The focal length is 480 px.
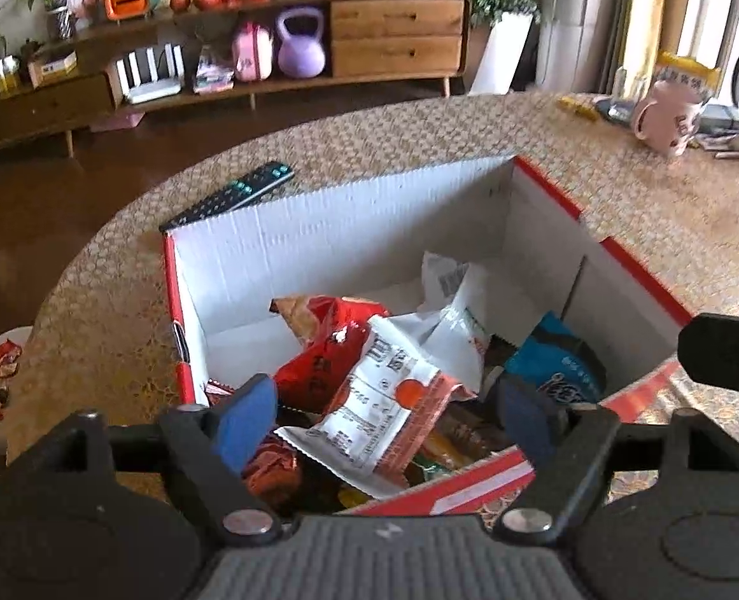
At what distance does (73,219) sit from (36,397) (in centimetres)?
130.6

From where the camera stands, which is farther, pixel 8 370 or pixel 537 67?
pixel 537 67

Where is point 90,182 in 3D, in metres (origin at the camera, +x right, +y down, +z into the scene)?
(-1.032, -0.412, 1.503)

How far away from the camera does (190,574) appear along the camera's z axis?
50 mm

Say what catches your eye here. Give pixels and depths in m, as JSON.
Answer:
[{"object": "white-orange snack packet", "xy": [387, 404], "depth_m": 0.251}, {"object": "red box", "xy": [553, 191], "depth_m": 0.337}, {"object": "black remote control", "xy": [232, 193], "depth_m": 0.499}]

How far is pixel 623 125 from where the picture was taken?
2.213ft

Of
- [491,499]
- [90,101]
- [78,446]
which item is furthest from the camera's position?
[90,101]

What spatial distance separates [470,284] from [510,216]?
0.329ft

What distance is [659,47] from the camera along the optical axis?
1.489m

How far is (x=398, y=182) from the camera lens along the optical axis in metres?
0.350

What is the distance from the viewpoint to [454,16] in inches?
61.03

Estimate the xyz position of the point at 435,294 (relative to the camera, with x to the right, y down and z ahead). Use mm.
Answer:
(52, -4, 381)

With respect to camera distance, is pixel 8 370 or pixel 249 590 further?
pixel 8 370

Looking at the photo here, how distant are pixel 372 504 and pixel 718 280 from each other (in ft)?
1.490

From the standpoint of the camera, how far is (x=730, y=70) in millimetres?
1459

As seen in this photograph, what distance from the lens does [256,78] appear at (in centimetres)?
161.8

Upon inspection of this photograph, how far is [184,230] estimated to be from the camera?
0.305m

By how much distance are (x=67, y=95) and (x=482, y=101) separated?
1.601 metres
